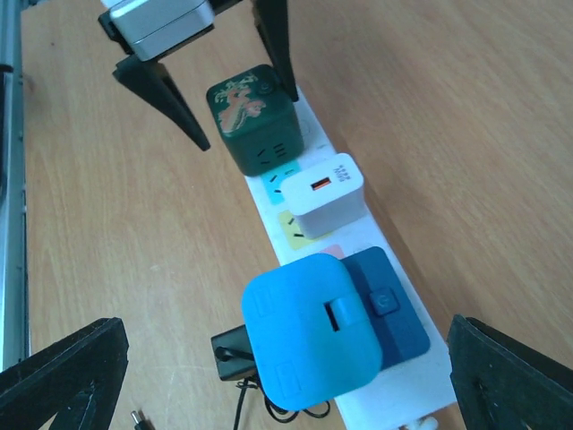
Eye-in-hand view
[request] A point one quarter of the way from the black adapter at pixel column 229, row 348 toward the dark blue cube at pixel column 394, row 313 lies on which side of the black adapter at pixel column 229, row 348, left or right? Return JSON.
[reply] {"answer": "right"}
[request] With x counting up from the image's left edge, would assigning the dark blue cube at pixel column 394, row 313's x to the black adapter at pixel column 229, row 348 by mistake give an x that is too small or too large? Return JSON.
[reply] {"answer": "too large"}
